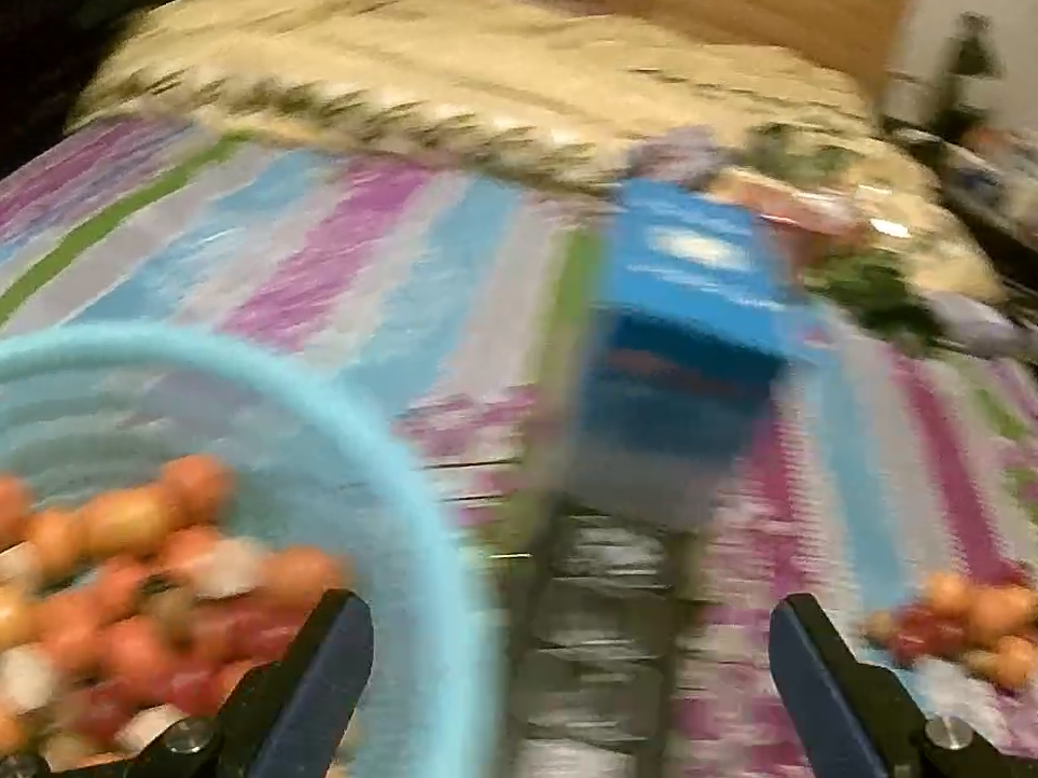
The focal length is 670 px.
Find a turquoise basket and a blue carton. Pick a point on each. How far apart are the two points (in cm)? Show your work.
Turquoise basket: at (80, 410), depth ≈ 28.3 cm
Blue carton: at (690, 313), depth ≈ 24.8 cm
Difference in the image plane ≈ 31.1 cm
Depth difference = 28.3 - 24.8 = 3.5 cm
Total distance = sqrt(difference in the image plane^2 + depth difference^2) = sqrt(31.1^2 + 3.5^2) = 31.3 cm
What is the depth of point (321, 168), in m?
0.687
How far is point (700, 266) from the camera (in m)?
0.288
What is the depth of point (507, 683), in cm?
21.2
